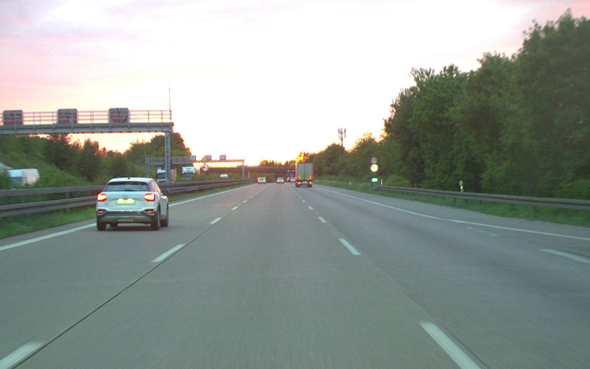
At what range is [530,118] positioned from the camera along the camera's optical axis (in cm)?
7139

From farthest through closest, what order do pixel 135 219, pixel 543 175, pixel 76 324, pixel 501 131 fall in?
pixel 501 131, pixel 543 175, pixel 135 219, pixel 76 324

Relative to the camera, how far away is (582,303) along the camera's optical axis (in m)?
15.4

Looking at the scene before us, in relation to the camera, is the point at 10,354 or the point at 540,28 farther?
the point at 540,28

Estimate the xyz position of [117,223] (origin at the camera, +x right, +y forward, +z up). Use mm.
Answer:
(-4643, 32565, -1010)

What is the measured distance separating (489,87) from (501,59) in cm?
213

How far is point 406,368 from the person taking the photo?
395 inches

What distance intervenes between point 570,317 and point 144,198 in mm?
20134

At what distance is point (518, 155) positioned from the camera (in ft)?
233

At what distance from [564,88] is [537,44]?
3.26 meters

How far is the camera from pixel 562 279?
1889cm

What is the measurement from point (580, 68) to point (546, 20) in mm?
2986

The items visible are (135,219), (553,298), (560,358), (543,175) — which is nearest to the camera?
(560,358)

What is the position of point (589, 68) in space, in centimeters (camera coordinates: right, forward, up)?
(1335, 5656, 524)

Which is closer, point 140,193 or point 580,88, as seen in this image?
point 140,193

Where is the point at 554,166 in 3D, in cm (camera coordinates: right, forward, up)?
(1303, 6248, 87)

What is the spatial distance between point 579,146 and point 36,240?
35858 mm

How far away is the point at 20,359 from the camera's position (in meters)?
10.5

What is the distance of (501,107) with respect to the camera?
77.7 meters

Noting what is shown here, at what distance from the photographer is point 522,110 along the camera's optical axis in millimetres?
69615

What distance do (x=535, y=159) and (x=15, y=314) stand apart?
5878cm

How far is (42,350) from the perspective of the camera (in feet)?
36.2

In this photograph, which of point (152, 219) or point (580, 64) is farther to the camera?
point (580, 64)
